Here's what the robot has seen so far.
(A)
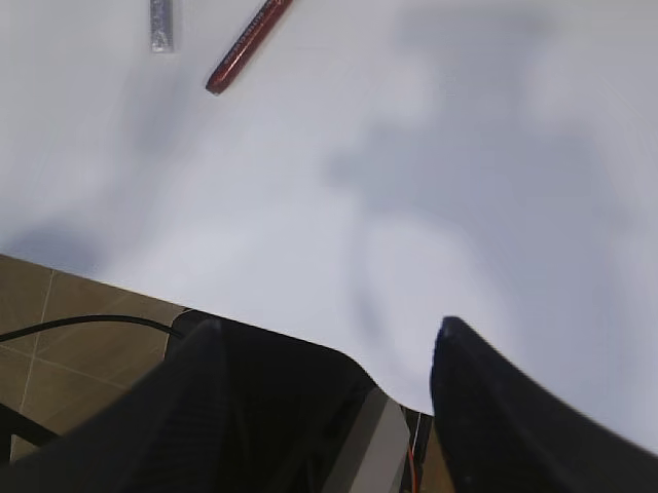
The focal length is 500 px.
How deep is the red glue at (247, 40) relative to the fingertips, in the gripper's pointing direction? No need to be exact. approximately 297 mm
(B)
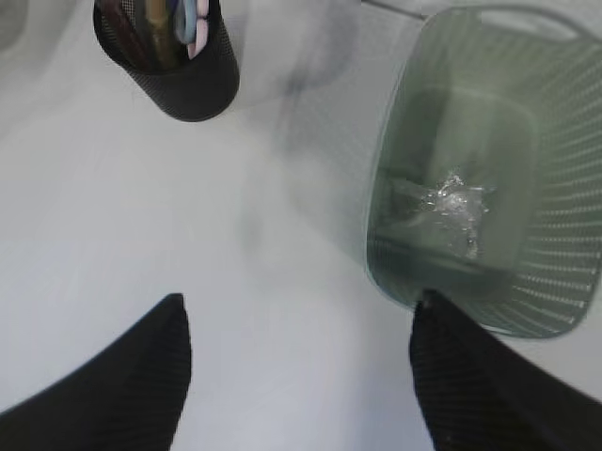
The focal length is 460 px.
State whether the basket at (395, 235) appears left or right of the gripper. right
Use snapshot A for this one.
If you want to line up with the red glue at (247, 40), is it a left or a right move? left
